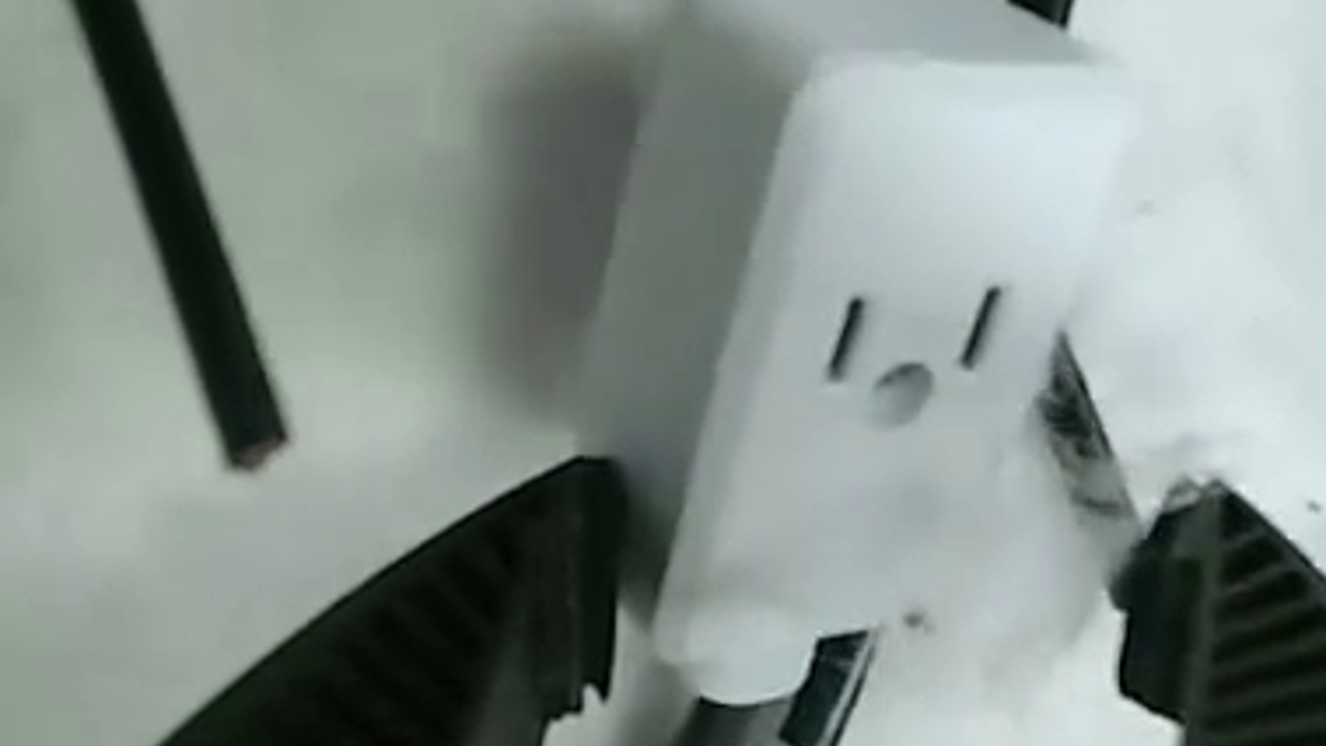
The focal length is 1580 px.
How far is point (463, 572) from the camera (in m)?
0.116
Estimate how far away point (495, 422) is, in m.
0.141
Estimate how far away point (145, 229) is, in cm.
13.7
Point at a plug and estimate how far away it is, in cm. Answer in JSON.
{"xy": [876, 159], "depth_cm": 10.6}
